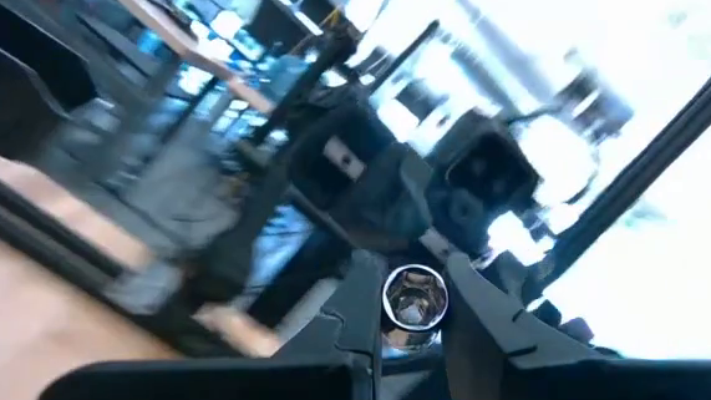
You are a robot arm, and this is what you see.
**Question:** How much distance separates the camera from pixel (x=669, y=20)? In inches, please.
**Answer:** 96.7in

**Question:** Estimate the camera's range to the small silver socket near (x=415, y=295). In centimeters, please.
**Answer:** 9.6cm

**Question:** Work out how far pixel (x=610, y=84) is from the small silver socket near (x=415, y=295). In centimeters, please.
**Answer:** 355.5cm

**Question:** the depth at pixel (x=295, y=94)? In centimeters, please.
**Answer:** 109.4cm

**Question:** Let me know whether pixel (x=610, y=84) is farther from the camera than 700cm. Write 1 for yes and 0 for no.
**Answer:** 0

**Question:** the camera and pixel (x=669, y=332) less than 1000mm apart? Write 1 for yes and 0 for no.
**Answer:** 0

